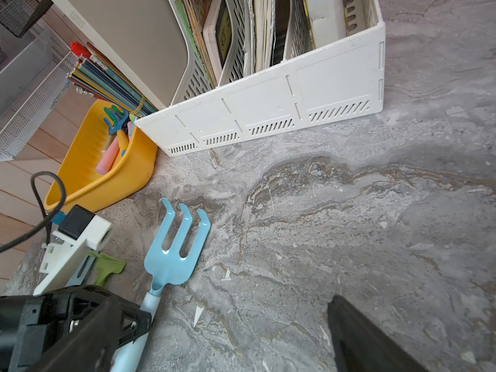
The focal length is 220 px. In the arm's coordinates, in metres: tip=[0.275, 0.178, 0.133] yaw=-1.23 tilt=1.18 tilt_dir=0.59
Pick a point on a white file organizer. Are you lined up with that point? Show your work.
White file organizer: pixel (324, 86)
Going straight down, the gripper lands at: (304, 334)
Error right in the image ≈ 0.078 m
Error up in the image ≈ 0.203 m
Image right, in the arm's axes = (cos(yaw), sin(yaw)) = (cos(-1.23), sin(-1.23)) = (0.334, -0.942)
Image up, in the arm's axes = (-sin(yaw), cos(yaw)) = (0.942, 0.334)
Move = error right * image right + error up * image up = 0.078 * (0.334, -0.942) + 0.203 * (0.942, 0.334) = (0.217, -0.006) m
Target = tip + move = (0.275, 0.178) + (0.217, -0.006) = (0.492, 0.172) m
Distance to move = sqrt(0.217^2 + (-0.006)^2) = 0.217 m
Lined up (within 0.02 m)? 0.217 >= 0.02, so no
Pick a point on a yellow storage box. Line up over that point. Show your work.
Yellow storage box: pixel (93, 190)
Going straight down, the gripper lands at: (304, 334)
Error right in the image ≈ -0.300 m
Error up in the image ≈ 0.200 m
Image right, in the arm's axes = (cos(yaw), sin(yaw)) = (cos(-1.23), sin(-1.23)) = (0.334, -0.942)
Image up, in the arm's axes = (-sin(yaw), cos(yaw)) = (0.942, 0.334)
Move = error right * image right + error up * image up = -0.300 * (0.334, -0.942) + 0.200 * (0.942, 0.334) = (0.088, 0.349) m
Target = tip + move = (0.275, 0.178) + (0.088, 0.349) = (0.363, 0.527) m
Distance to move = sqrt(0.088^2 + 0.349^2) = 0.360 m
Lined up before moving (within 0.02 m)? 0.360 >= 0.02, so no
